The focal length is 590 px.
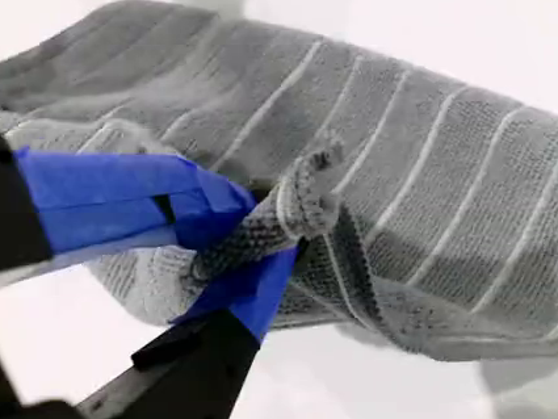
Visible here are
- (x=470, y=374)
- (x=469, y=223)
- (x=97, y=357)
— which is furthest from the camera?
(x=97, y=357)

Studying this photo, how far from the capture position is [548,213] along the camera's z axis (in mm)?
183

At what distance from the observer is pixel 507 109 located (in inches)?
8.08

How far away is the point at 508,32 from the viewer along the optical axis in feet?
0.705

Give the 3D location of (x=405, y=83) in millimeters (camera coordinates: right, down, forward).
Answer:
(51, -51, 235)

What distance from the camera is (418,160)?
0.211m

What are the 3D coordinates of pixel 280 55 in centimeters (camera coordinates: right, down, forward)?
(0.0, -7.0, 26.7)

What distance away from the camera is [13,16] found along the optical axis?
2.114 ft

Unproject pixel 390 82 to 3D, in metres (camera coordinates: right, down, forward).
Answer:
(0.046, -0.052, 0.238)

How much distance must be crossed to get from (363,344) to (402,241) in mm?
105

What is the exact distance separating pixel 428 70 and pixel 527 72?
0.040m

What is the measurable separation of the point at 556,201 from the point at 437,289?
0.047 m

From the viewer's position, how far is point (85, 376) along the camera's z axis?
0.535 metres

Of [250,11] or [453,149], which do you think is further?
[250,11]

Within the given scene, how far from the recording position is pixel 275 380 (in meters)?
0.343

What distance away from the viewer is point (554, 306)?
7.01 inches

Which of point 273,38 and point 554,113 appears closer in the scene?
point 554,113

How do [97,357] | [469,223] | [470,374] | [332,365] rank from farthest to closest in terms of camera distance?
[97,357]
[332,365]
[470,374]
[469,223]

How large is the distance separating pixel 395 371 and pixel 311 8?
180mm

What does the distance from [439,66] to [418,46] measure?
0.014m

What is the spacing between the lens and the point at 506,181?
19.4cm

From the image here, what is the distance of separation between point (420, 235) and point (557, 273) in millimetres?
44

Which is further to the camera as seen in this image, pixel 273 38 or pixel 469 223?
pixel 273 38
